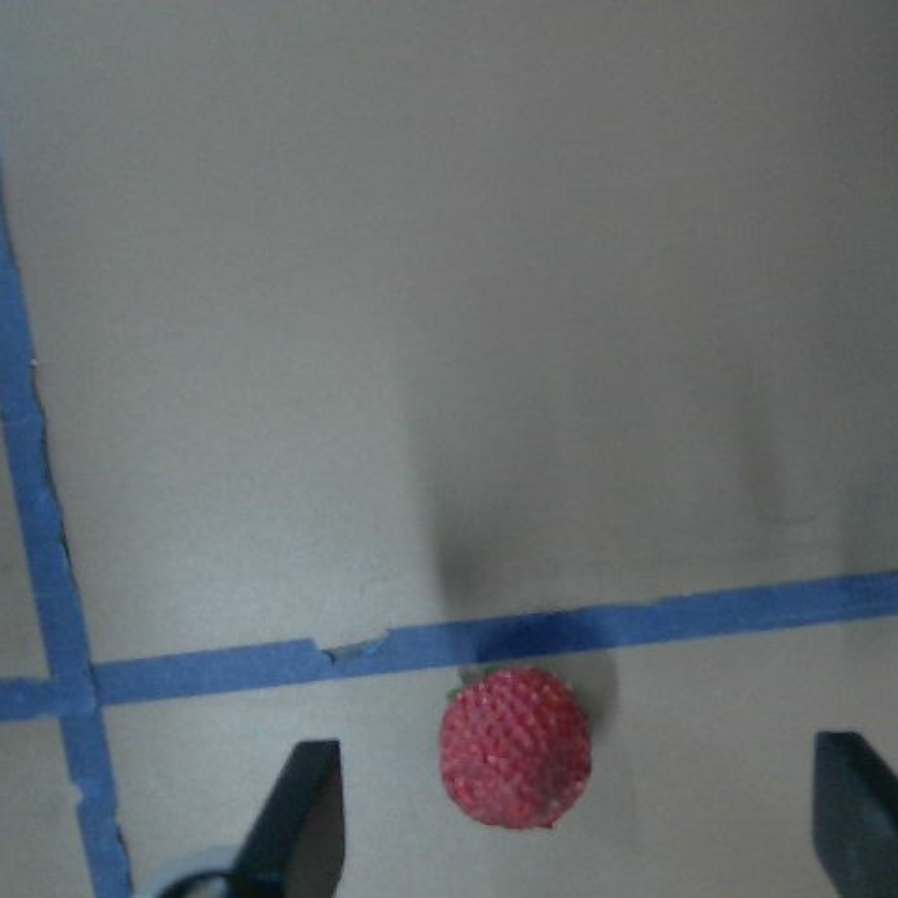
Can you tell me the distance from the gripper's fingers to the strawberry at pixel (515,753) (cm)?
1.2 centimeters

